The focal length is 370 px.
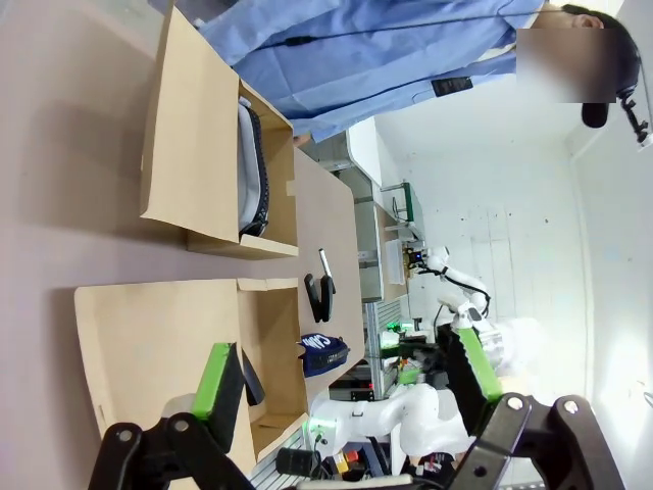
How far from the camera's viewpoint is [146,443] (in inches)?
3.38

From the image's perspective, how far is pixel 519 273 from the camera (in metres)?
3.292

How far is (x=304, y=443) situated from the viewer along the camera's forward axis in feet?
3.294

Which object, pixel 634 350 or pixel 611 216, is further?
pixel 611 216

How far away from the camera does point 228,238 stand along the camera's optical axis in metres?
0.425

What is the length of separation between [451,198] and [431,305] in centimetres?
109.1

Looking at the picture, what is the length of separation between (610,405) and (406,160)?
10.836 ft

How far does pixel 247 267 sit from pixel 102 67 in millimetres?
391

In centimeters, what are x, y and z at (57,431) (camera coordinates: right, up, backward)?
(-25.4, -17.1, -25.3)

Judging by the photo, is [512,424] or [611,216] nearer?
[512,424]

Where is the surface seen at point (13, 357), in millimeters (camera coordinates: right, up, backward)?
(-271, -93, -228)

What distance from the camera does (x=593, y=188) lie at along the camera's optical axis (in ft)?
9.601

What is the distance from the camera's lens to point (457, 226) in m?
3.526

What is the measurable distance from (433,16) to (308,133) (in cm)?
45.4

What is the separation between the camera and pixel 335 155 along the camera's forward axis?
5.272ft

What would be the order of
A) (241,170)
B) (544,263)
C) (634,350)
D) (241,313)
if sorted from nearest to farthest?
1. (241,170)
2. (241,313)
3. (634,350)
4. (544,263)

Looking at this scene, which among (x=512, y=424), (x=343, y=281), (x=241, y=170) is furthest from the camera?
(x=343, y=281)

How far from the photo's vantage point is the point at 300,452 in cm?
90.1

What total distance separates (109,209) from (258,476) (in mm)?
737

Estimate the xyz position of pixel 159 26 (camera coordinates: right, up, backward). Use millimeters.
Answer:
(-245, 330, -435)

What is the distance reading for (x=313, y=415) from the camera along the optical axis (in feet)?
3.525

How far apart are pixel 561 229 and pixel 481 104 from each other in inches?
59.83

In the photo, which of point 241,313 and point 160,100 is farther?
point 241,313
